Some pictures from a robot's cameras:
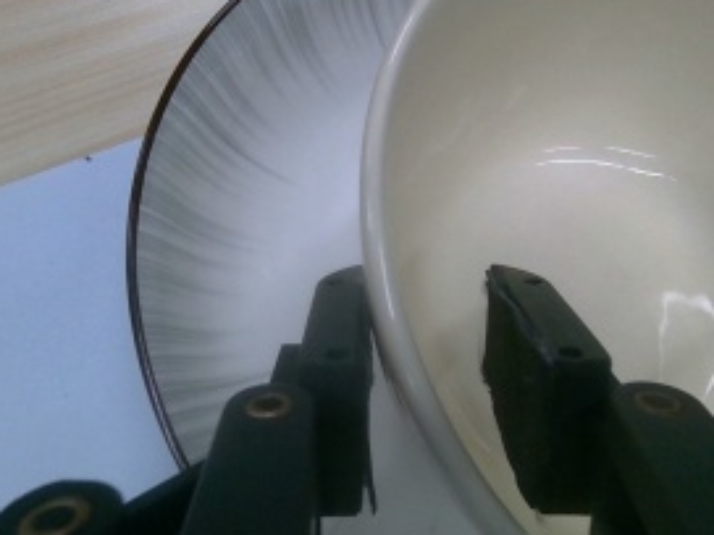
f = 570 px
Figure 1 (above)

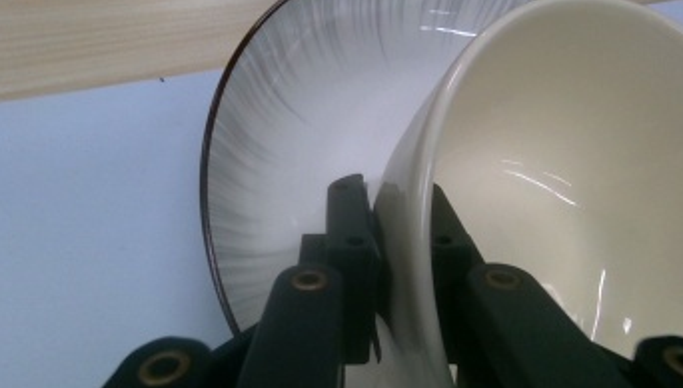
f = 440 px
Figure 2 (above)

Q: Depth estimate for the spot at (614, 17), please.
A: Its depth is about 0.094 m.
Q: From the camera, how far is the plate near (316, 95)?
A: Estimated at 0.148 m.
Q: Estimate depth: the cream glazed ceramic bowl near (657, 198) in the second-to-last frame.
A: About 0.123 m from the camera.
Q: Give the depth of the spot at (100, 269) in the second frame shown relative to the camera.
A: Estimated at 0.122 m.
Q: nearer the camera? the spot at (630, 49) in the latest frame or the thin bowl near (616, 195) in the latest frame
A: The spot at (630, 49) in the latest frame, I think.
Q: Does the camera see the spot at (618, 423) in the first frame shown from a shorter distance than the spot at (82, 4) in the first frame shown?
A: yes
